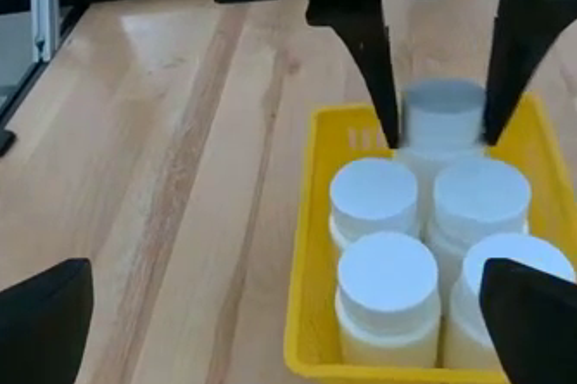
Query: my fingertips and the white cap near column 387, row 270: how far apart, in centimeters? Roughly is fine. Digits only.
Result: 11
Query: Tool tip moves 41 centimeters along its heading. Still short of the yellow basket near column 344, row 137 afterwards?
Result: no
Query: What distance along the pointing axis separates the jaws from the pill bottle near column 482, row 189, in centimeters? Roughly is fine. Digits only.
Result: 11
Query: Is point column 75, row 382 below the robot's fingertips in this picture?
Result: yes
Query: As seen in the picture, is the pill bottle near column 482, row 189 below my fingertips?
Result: no
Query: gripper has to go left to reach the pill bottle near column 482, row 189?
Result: no
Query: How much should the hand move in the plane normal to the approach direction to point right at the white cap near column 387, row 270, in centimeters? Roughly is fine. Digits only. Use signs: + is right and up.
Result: +5, -4
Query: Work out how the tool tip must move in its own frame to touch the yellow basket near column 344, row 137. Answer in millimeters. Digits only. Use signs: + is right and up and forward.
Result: +51, -26, +194
